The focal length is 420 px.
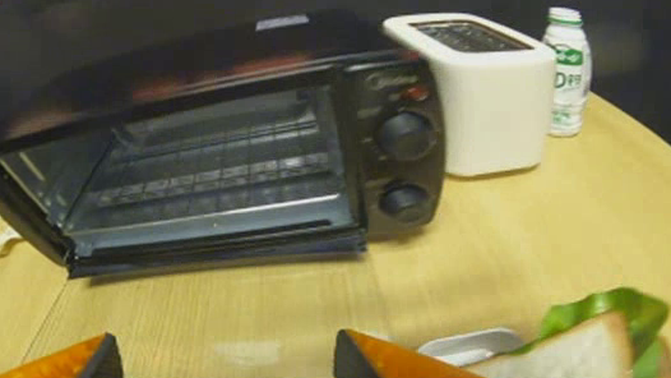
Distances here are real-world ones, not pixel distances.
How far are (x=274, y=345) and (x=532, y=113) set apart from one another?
0.36 meters

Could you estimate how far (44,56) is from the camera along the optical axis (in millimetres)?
684

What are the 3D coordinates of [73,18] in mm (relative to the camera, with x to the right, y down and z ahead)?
(-488, -400, 639)

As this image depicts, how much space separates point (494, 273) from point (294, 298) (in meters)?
0.19

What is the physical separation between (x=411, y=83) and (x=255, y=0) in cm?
52.9

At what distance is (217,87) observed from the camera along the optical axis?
26.9 cm

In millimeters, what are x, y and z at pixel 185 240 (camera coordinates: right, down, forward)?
(-144, 58, 383)

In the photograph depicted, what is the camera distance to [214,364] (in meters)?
0.30

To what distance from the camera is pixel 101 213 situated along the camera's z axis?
1.300 ft

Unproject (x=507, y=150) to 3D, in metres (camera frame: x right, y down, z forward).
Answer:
(0.198, -0.050, 0.447)

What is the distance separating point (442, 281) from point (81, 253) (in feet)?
1.20

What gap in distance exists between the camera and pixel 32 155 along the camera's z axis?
0.33m

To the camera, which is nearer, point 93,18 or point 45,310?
point 45,310

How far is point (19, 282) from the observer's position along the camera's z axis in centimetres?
39.1

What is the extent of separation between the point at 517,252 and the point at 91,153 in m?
0.49

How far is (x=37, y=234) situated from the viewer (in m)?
0.33

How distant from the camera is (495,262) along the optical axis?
375 millimetres

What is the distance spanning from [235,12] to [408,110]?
544mm

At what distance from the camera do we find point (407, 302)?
0.35m

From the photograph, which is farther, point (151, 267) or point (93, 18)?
point (93, 18)

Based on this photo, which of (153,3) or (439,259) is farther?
(153,3)
